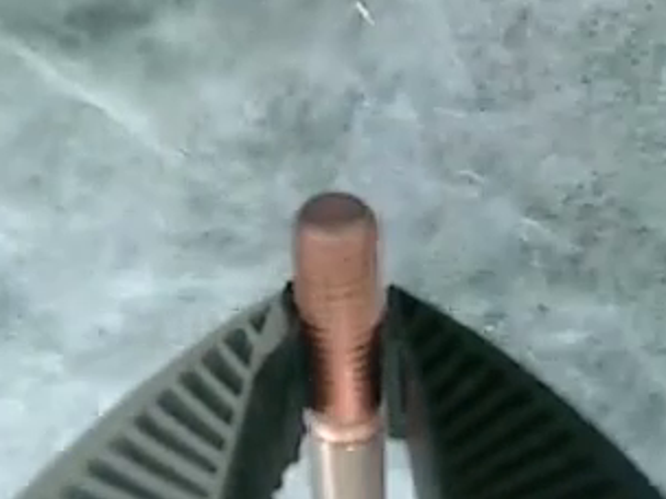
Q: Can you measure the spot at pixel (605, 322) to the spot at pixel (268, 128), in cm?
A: 8.0 cm.
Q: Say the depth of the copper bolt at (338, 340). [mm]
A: 123 mm.
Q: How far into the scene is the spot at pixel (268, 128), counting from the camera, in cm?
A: 16.5 cm.
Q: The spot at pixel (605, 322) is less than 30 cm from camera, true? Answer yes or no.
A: Yes.
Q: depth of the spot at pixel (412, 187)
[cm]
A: 17.3 cm.
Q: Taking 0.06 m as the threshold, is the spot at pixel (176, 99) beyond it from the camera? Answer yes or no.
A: Yes.
